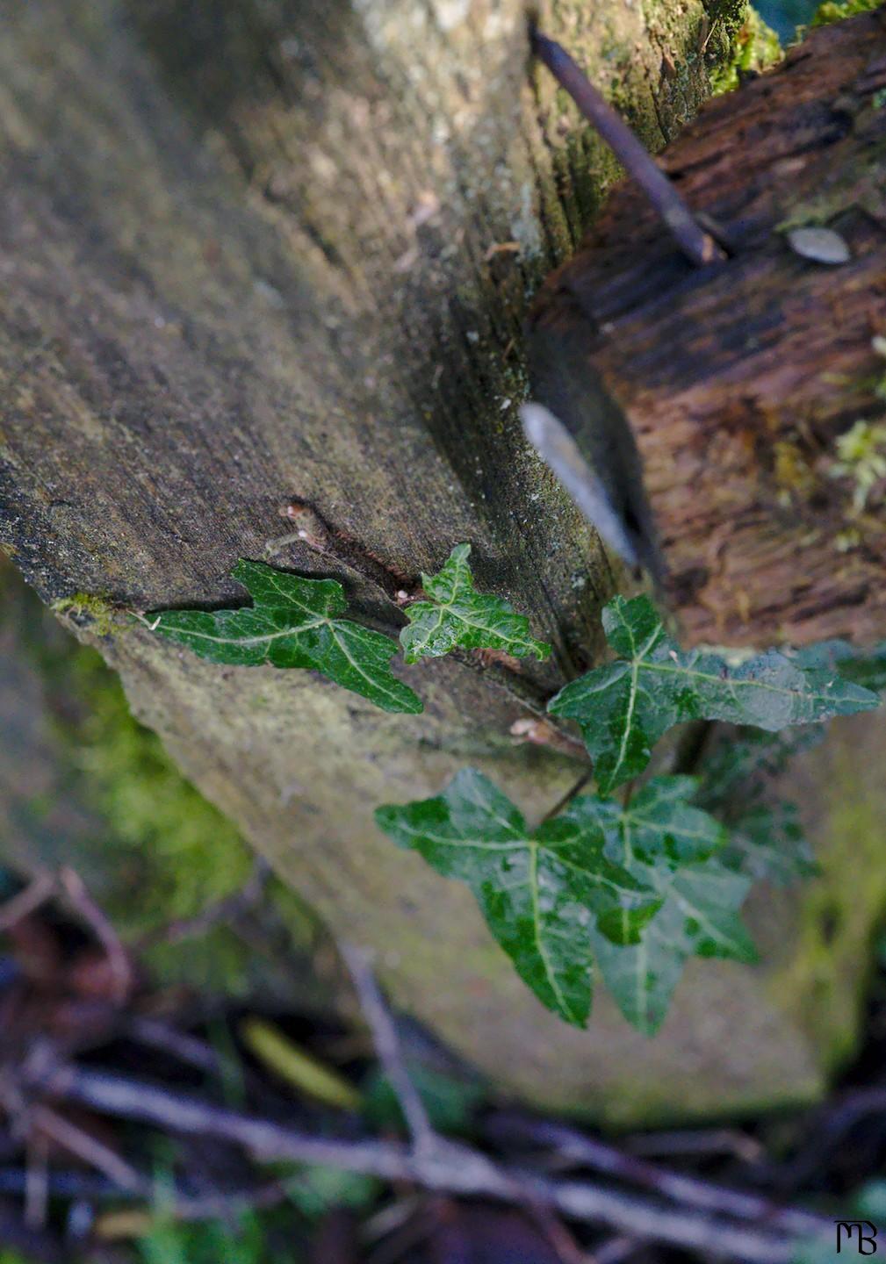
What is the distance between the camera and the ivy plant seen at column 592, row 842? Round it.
Approximately 0.16 metres.
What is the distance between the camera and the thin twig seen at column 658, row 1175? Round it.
Approximately 0.29 metres.
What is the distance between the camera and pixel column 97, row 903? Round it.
Approximately 0.31 metres.
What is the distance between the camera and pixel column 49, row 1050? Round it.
Approximately 0.32 metres.
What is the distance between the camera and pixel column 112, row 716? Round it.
Approximately 0.27 metres.
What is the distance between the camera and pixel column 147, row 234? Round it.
Approximately 0.11 metres.
